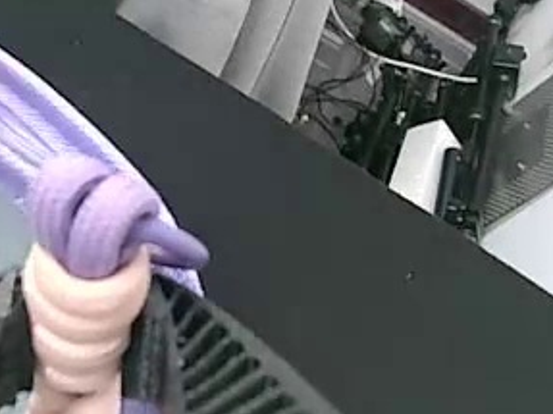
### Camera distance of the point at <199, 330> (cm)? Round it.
12

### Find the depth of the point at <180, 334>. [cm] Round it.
12

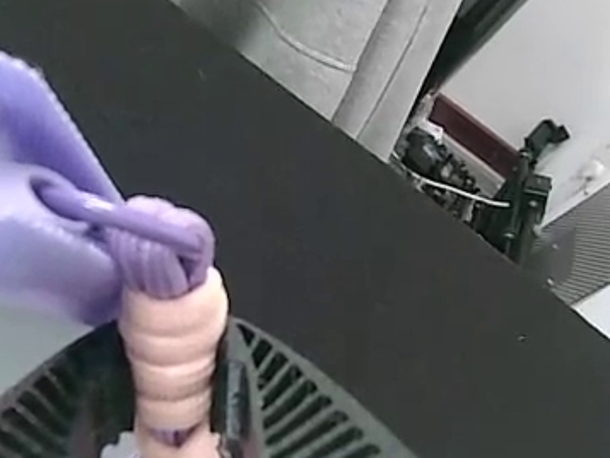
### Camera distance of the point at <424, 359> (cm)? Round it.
40

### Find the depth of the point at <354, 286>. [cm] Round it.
41

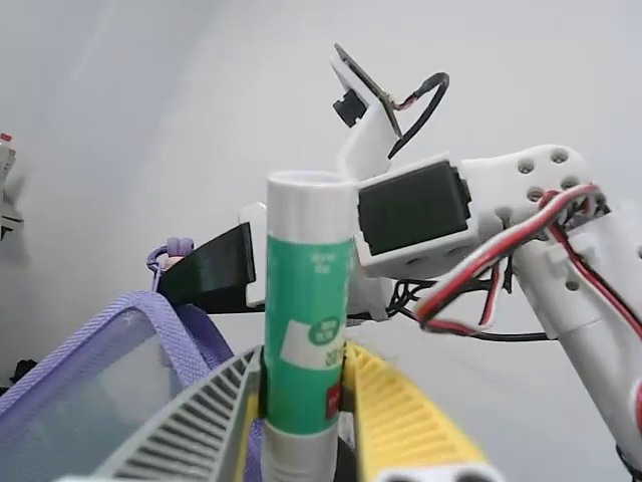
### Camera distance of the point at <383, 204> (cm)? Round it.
17

